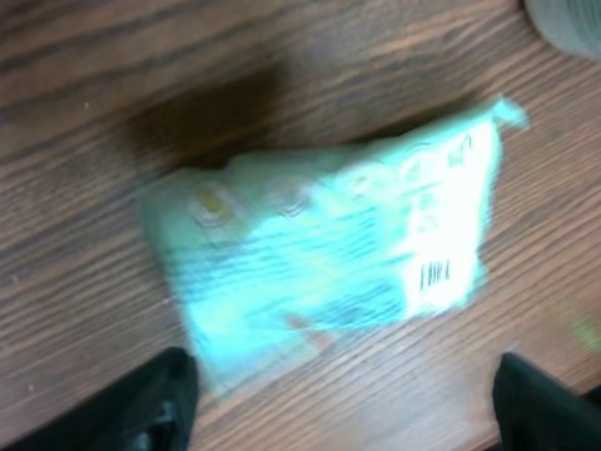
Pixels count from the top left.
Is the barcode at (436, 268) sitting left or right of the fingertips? right
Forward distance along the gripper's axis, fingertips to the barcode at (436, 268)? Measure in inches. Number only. 1.7
